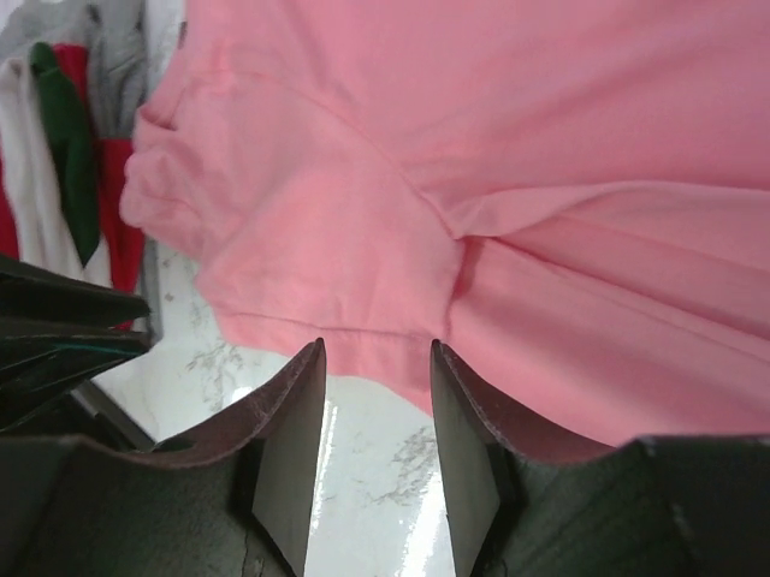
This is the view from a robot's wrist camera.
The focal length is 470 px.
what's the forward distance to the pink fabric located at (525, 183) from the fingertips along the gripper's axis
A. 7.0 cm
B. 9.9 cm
A. 7.0 cm
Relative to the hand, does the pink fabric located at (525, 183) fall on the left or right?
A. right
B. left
A. right
